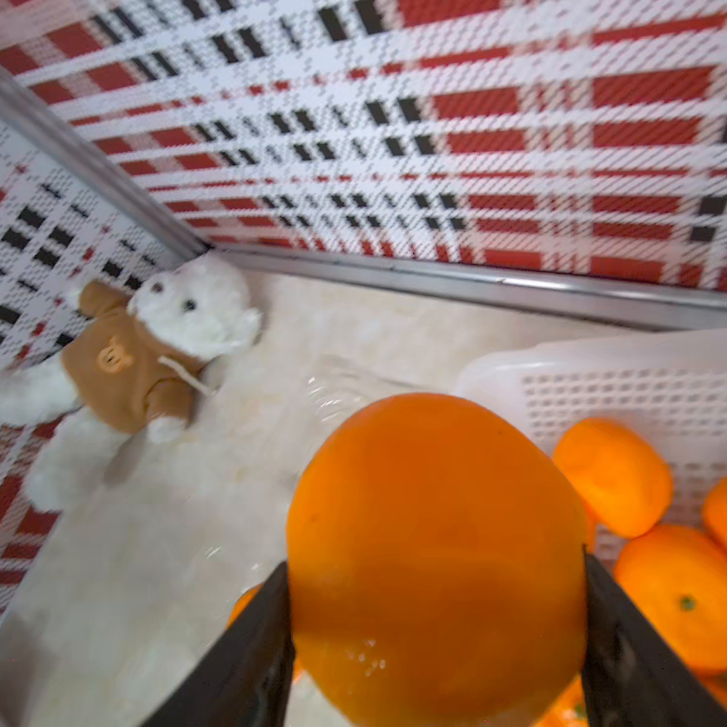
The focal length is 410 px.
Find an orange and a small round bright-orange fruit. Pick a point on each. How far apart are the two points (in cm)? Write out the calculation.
Orange: pixel (437, 523), depth ≈ 8.5 cm
Small round bright-orange fruit: pixel (679, 577), depth ≈ 24.4 cm
Offset in the image plane ≈ 17.6 cm
Depth offset = 24.4 − 8.5 = 15.9 cm
Straight-line distance = √(offset in the image plane² + depth offset²) = √(17.6² + 15.9²) = 23.7 cm
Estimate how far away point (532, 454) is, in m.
0.10
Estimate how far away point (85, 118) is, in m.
0.48
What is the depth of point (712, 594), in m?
0.24
